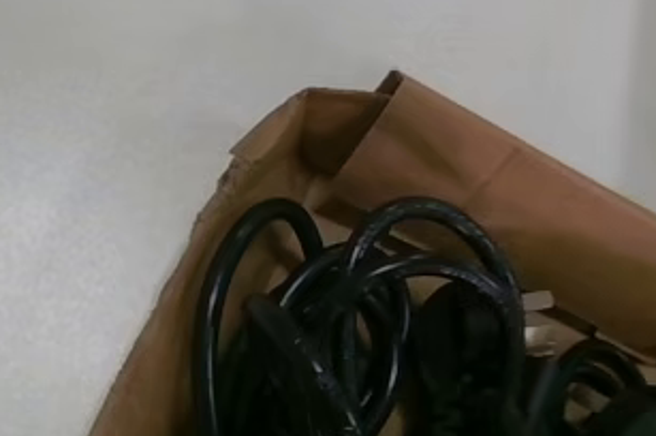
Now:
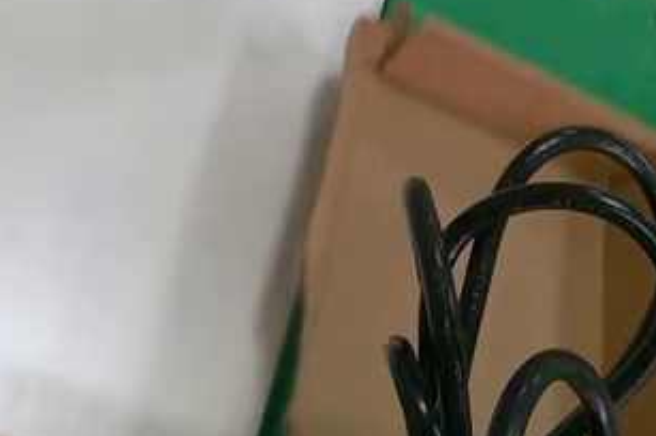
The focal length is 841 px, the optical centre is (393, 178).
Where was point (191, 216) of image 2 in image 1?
[641, 22]
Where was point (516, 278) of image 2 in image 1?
out of view
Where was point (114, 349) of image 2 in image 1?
[595, 136]
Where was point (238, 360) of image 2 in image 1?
out of view
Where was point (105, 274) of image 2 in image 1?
[577, 66]
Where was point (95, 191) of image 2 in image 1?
out of view
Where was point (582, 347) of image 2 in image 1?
out of view
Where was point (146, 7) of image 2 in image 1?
out of view
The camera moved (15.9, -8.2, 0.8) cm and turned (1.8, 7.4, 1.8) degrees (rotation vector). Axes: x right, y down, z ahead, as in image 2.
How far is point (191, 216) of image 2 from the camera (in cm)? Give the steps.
In image 1: (641, 22)
Lens distortion: small
With the camera's turn undone = (641, 22) rotated by (-1.8, -7.4, -1.8) degrees = (521, 47)
Disparity in x = 521 − 191 = 330 px
Pixels from centre = 521 − 393 = 128 px
Depth = (focal length × move right − pixels from centre × move ahead) ÷ disparity = (841 × 15.9 − 128 × 0.8) ÷ 330 = (13371.9 − 102.4) ÷ 330 = 13269.5 ÷ 330 = 40.2 cm
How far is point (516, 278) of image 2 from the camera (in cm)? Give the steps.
In image 1: out of view, so can't triangulate
Estimated depth ≈ 47.0 cm
